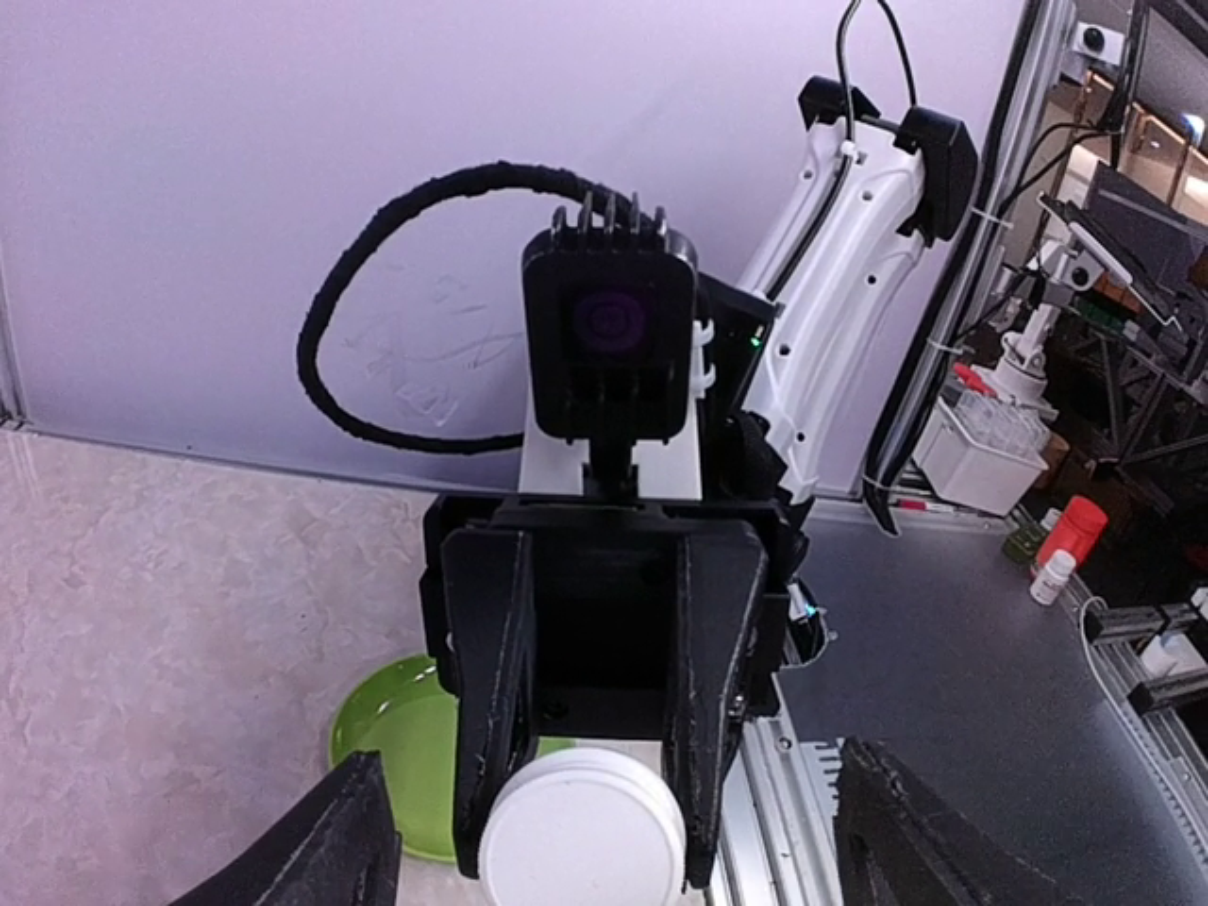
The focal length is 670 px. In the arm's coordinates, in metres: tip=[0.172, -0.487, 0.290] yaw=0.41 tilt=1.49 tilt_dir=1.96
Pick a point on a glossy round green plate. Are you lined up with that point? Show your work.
Glossy round green plate: at (401, 716)
Spot straight below the gripper: (614, 783)
Error right in the image ≈ -0.081 m
Error up in the image ≈ 0.194 m
Image right, in the arm's axes = (cos(yaw), sin(yaw)) = (cos(0.41), sin(0.41)) = (0.917, 0.399)
Image up, in the arm's axes = (-sin(yaw), cos(yaw)) = (-0.399, 0.917)
Move = error right * image right + error up * image up = -0.081 * (0.917, 0.399) + 0.194 * (-0.399, 0.917) = (-0.152, 0.146) m
Goal = tip + move = (0.172, -0.487) + (-0.152, 0.146) = (0.020, -0.341) m
Length of the move = sqrt((-0.152)^2 + 0.146^2) = 0.211 m
Lined up (within 0.02 m)? 0.211 >= 0.02, so no
